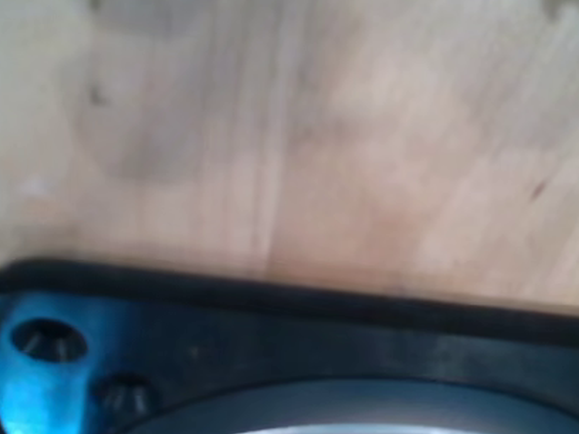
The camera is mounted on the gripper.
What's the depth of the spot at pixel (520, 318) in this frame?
137 millimeters
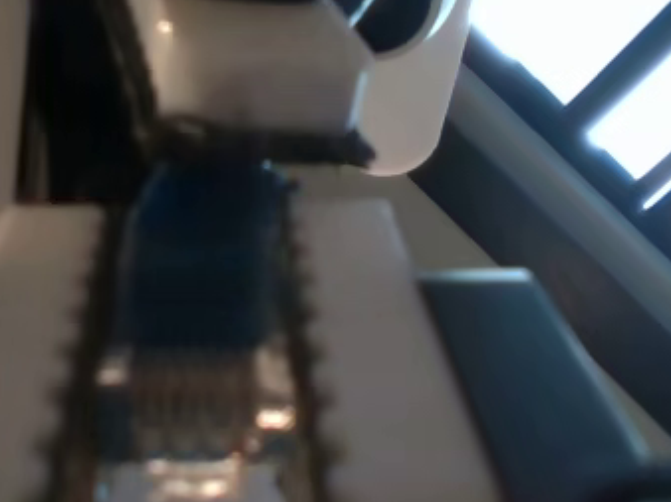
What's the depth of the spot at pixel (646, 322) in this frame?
3204 millimeters
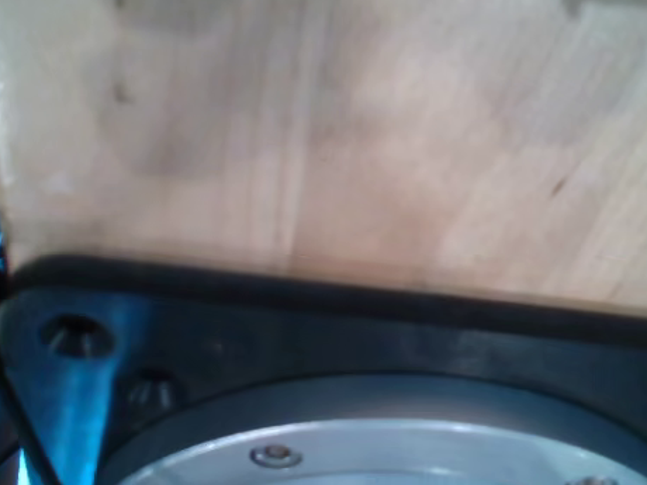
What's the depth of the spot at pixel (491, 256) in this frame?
130 millimeters
